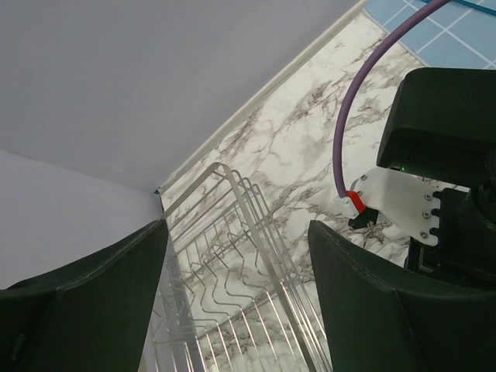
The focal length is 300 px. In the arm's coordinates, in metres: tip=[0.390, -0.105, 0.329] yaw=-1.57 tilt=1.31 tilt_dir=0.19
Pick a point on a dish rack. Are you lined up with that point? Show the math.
Dish rack: pixel (233, 308)
Spot straight below the gripper: (386, 277)
Gap right in the image: about -0.249 m
Gap up in the image: about -0.034 m
Image right, in the arm's axes = (cos(yaw), sin(yaw)) = (cos(-1.57), sin(-1.57)) = (0.001, -1.000)
Image up, in the arm's axes = (-sin(yaw), cos(yaw)) = (1.000, 0.001)
Move = gap right * image right + gap up * image up = -0.249 * (0.001, -1.000) + (-0.034) * (1.000, 0.001) = (-0.034, 0.249) m
Goal = tip + move = (0.390, -0.105) + (-0.034, 0.249) = (0.356, 0.144) m
Distance to move = sqrt((-0.034)^2 + 0.249^2) = 0.251 m
Lined up (within 0.02 m)? 0.251 >= 0.02, so no
